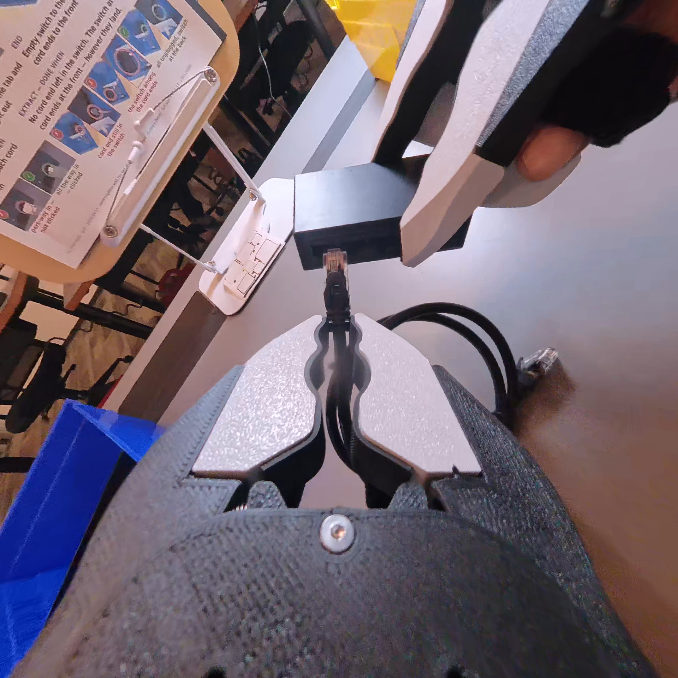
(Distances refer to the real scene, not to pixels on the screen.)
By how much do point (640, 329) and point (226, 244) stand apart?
510mm

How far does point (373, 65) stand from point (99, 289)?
4479mm

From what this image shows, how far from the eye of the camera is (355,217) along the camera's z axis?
133 millimetres

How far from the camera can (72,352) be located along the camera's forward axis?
353.5 centimetres

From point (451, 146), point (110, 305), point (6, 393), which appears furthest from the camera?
point (110, 305)

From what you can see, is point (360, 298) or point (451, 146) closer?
point (451, 146)

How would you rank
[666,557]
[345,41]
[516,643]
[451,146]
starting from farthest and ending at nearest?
[345,41] > [666,557] > [451,146] > [516,643]

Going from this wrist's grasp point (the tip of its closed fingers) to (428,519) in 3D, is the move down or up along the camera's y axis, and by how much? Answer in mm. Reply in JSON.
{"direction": "down", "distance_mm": 42}

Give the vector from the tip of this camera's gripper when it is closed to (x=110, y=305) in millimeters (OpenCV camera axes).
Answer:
(-2552, -360, 3031)

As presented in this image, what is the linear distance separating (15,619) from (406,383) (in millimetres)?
474

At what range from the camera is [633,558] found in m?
0.133

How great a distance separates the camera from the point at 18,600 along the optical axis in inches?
11.91

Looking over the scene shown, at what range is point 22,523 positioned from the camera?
0.325 metres

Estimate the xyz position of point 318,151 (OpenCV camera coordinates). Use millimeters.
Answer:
(-32, -287, 435)

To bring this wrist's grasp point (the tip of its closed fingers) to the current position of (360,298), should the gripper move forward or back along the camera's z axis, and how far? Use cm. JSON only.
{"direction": "forward", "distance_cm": 13.9}

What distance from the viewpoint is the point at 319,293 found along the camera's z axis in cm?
31.9

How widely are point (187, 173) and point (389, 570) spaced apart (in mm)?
1764

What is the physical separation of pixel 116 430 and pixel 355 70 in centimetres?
60.9

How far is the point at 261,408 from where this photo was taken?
79mm

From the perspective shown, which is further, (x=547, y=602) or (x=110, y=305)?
(x=110, y=305)

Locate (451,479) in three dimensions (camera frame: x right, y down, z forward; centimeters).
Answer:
(2.5, 3.1, 6.3)

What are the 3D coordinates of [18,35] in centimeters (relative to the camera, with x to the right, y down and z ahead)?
(-26.8, -25.3, 23.7)

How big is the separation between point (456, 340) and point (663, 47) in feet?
0.531

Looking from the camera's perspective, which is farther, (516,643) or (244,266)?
(244,266)

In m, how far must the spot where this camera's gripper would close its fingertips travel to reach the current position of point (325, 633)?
0.116

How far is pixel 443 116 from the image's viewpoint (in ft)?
0.482

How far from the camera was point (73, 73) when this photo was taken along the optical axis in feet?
0.842
